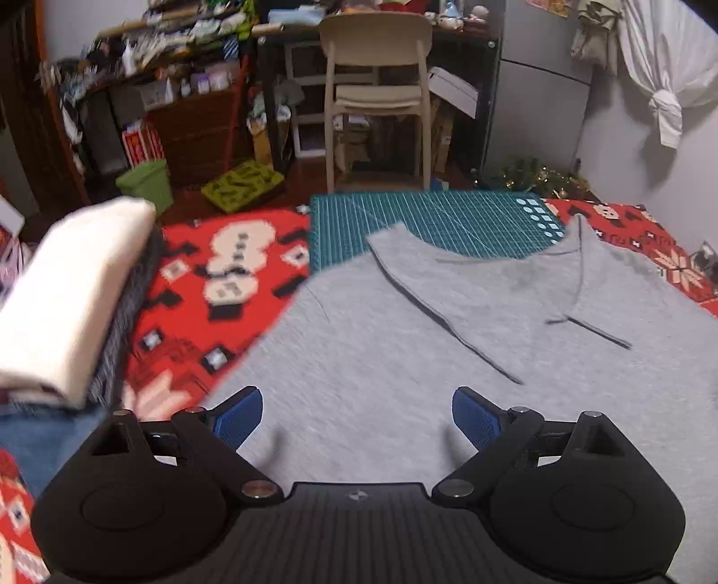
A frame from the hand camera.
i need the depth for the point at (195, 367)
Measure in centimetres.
22.5 cm from the camera.
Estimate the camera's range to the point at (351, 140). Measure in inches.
56.0 in from the camera.
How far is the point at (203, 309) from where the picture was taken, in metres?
0.264 m or so.
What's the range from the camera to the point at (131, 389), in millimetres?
I'd estimate 209 mm.
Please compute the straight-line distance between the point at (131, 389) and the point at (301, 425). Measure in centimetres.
Approximately 14.1 cm.
